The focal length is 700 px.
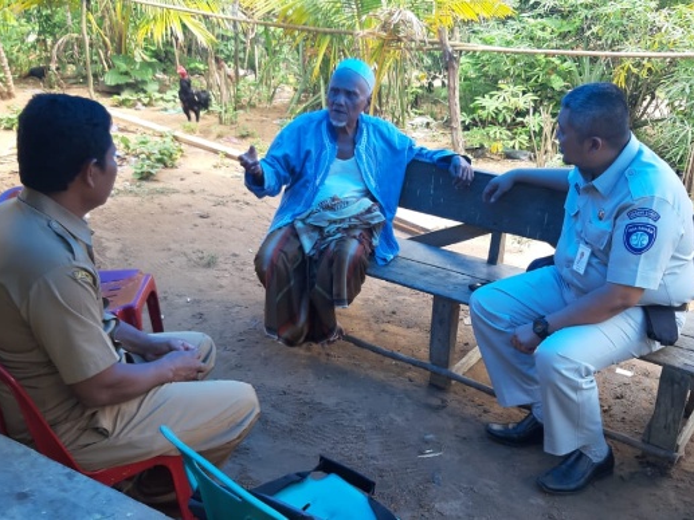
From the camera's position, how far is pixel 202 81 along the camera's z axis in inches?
442

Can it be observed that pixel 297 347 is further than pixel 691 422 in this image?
Yes

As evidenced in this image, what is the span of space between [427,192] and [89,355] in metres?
2.47

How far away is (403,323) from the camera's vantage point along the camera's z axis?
4.36m

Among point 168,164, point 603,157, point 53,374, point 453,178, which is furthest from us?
point 168,164

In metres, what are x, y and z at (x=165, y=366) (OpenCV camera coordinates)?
(-0.57, 0.34, 2.23)

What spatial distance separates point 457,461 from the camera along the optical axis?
302 cm

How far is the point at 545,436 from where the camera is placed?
2.84 m

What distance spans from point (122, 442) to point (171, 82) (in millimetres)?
10128

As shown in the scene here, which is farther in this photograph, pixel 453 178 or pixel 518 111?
pixel 518 111

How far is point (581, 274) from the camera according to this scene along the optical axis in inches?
115

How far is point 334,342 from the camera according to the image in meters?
4.03

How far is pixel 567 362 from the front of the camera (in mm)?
2730

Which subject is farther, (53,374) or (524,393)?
(524,393)

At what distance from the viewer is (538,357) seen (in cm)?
279

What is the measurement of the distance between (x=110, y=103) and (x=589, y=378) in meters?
8.98

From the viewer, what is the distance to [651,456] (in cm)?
303

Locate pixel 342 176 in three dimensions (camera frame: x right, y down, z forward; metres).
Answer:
(-0.02, -0.46, 3.88)

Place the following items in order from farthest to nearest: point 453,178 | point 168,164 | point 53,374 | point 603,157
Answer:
1. point 168,164
2. point 453,178
3. point 603,157
4. point 53,374

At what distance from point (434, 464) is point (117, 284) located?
1.67 metres

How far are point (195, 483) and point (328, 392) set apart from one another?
5.81ft

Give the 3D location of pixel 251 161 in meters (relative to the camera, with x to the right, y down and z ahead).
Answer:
(-0.48, -0.50, 3.58)

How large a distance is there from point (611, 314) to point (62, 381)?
2007 millimetres
